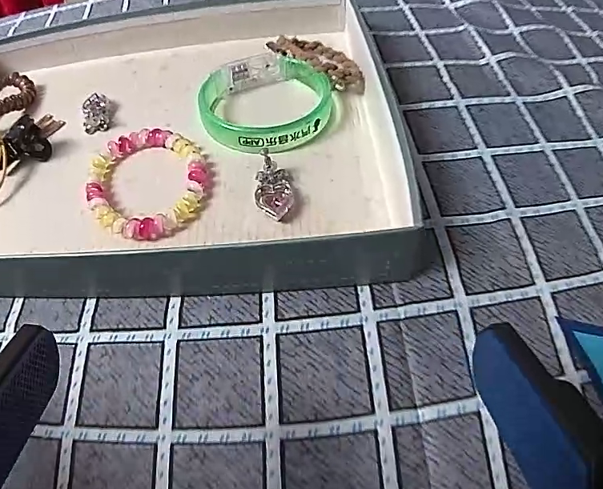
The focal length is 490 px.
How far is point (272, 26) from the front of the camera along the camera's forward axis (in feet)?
1.048

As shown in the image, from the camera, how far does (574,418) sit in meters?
0.073

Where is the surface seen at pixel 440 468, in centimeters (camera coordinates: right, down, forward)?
(4.9, 8.0, 15.7)

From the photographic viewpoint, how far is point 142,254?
0.176m

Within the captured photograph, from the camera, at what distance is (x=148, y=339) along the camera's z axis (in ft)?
0.631

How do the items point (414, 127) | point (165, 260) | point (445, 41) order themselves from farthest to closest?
point (445, 41) → point (414, 127) → point (165, 260)

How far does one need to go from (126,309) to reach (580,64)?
33.3 cm

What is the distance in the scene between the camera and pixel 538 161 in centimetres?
24.3

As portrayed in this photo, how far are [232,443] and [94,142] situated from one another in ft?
0.621

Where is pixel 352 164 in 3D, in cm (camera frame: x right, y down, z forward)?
(2.6, -4.0, 24.6)

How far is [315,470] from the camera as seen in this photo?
0.524 feet

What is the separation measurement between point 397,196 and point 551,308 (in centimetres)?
8.5

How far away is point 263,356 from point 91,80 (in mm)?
236

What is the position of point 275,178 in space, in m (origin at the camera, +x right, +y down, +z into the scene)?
(-0.013, -0.031, 0.235)

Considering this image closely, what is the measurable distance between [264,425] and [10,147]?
213mm

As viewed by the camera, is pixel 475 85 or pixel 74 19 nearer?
pixel 475 85

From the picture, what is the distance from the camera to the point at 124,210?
232mm

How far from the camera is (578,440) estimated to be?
0.068 m

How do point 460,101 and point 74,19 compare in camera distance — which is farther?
point 74,19

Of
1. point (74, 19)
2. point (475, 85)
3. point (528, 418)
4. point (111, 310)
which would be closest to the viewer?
point (528, 418)

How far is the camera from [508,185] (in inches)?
9.20

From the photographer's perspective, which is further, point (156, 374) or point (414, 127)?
point (414, 127)

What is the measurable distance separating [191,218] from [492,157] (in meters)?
0.158
